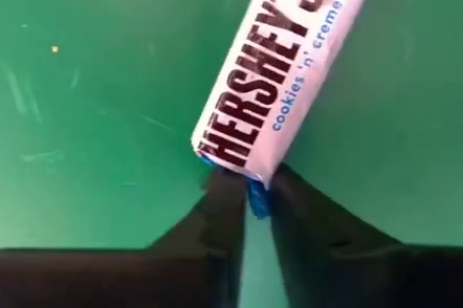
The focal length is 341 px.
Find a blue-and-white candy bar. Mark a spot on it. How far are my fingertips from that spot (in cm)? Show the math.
Where the fingertips would meet: pixel (260, 181), depth ≈ 11.0 cm
Blue-and-white candy bar: pixel (284, 56), depth ≈ 8.2 cm
Ahead = object depth − fingertip depth = 8.2 − 11.0 = -2.8 cm
Right of the fingertips ≈ 0.3 cm
Down from the fingertips ≈ -3.5 cm
Total distance = √(ahead² + right² + down²) = √((-2.8)² + 0.3² + (-3.5)²) = 4.5 cm
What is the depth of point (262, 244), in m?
0.108
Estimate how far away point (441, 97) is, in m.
0.097
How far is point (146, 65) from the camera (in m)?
0.091
